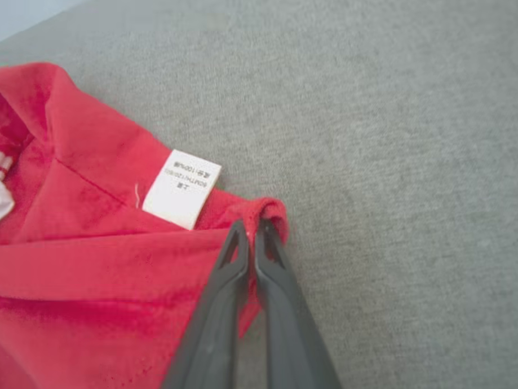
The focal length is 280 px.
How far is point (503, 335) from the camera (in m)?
0.097
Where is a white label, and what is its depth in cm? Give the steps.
Location: (182, 188)
Opposite edges: (165, 219), (197, 157)
Apparent span = √((197 - 165)² + (219 - 157)²) = 70 px
True span ≈ 3.6 cm
Distance = focal length × true span / apparent span = 280 × 3.6 / 70 = 14.4 cm
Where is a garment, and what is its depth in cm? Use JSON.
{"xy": [69, 249], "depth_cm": 12.7}
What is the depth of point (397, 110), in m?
0.132
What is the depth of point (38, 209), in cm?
13.8
